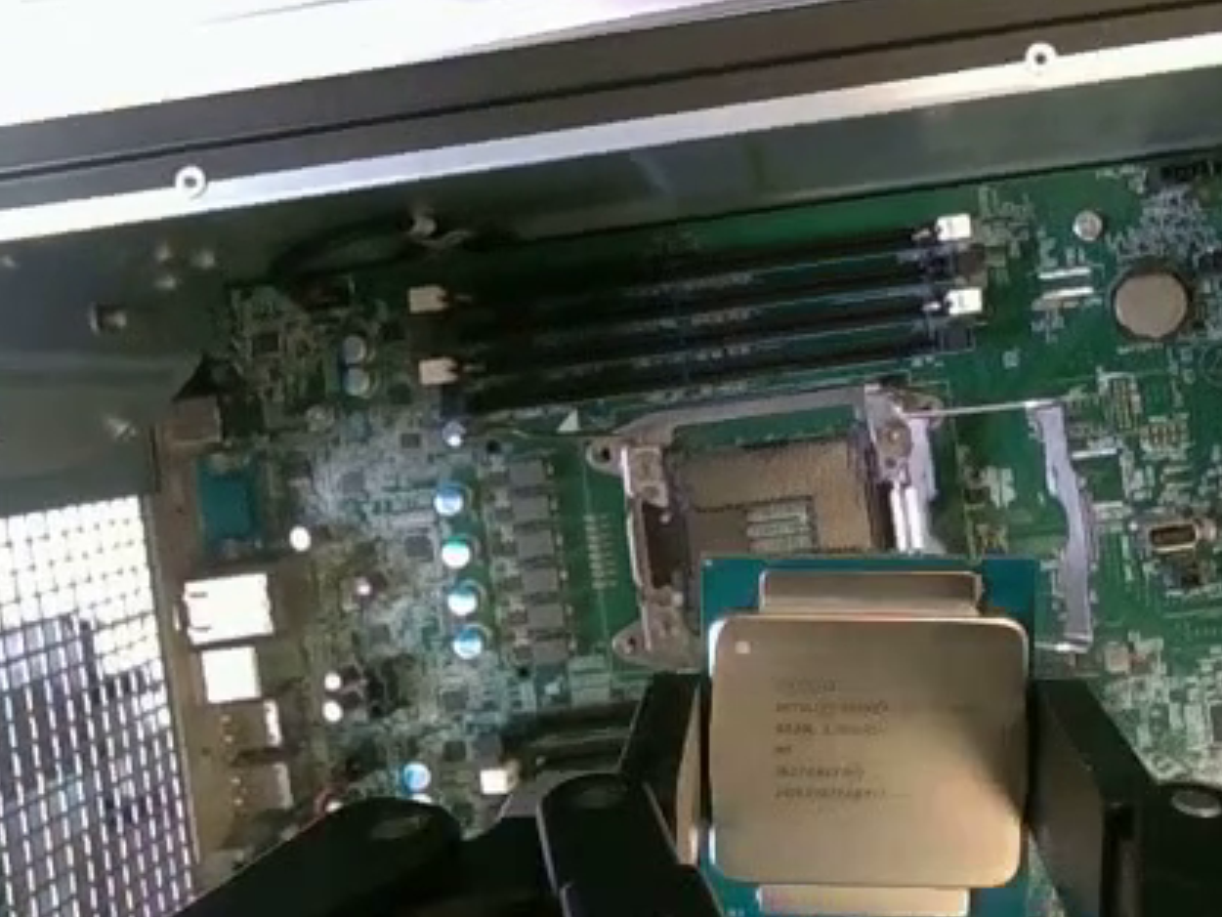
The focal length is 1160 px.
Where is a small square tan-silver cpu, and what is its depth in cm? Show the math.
Position in the image: (865, 760)
Edge pixels: (868, 619), (868, 883)
Apparent size = 883 - 619 = 264 px
True size ≈ 3.2 cm
Depth = focal length × true size / apparent size = 1160 × 3.2 / 264 = 14.1 cm
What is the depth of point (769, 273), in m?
0.329
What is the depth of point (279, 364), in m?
0.339
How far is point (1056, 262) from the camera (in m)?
0.329
